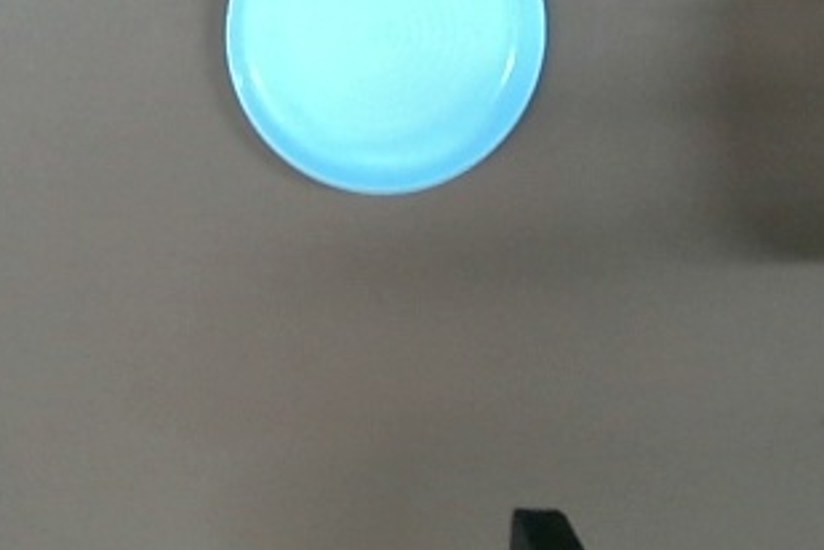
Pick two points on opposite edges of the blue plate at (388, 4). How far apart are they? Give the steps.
Physical size ≈ 18.5 cm
Opposite edges: (228, 32), (545, 32)
Size in the image = 545 − 228 = 317 px
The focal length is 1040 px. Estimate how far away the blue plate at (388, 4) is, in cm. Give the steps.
Depth = focal length × physical size ÷ size in the image = 1040 × 18.5 ÷ 317 = 60.7 cm
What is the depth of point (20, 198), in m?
0.634
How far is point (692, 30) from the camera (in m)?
0.622
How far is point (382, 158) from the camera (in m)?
0.625
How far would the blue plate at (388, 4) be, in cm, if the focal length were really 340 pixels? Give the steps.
Depth = focal length × physical size ÷ size in the image = 340 × 18.5 ÷ 317 = 19.8 cm
